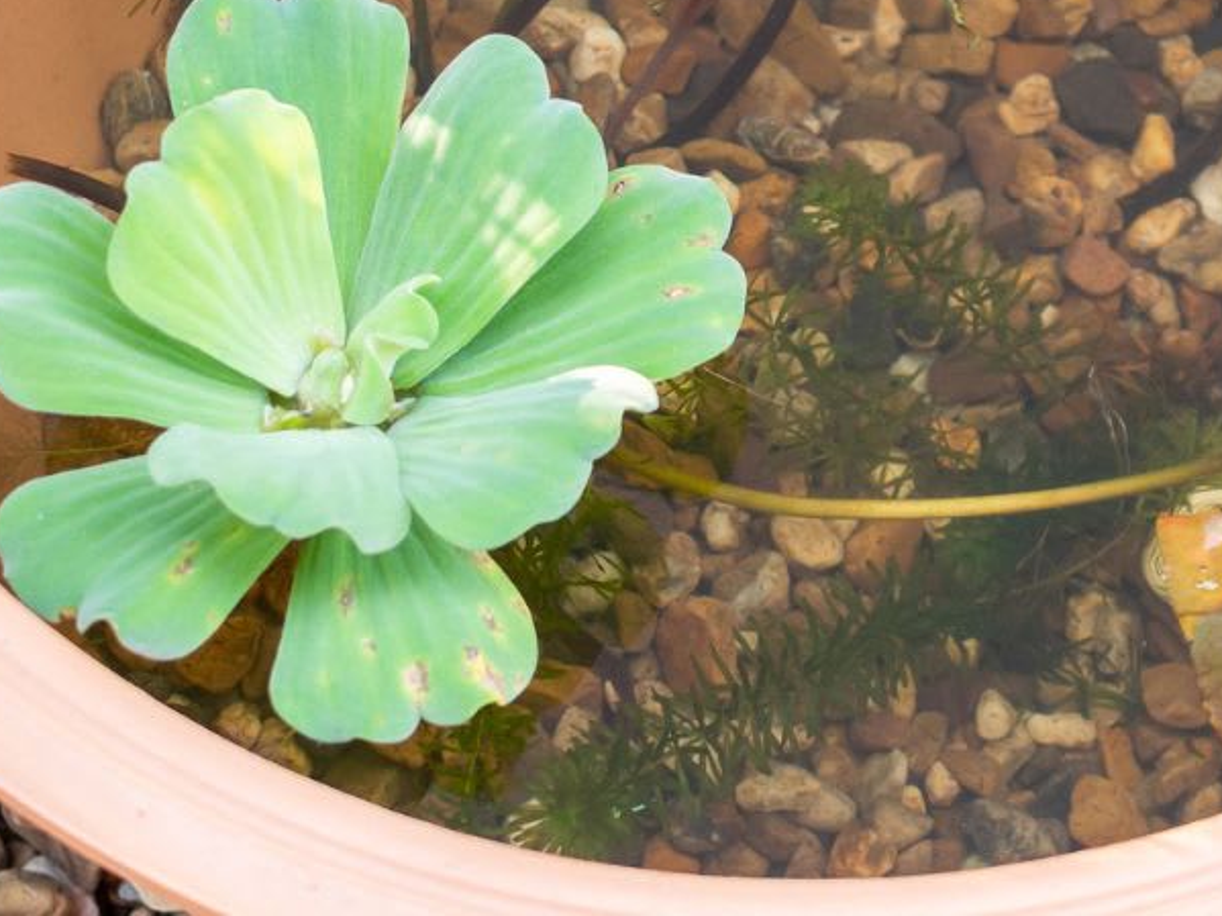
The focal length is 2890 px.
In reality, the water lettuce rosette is 138 millimetres wide.
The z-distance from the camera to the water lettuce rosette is 567 millimetres.
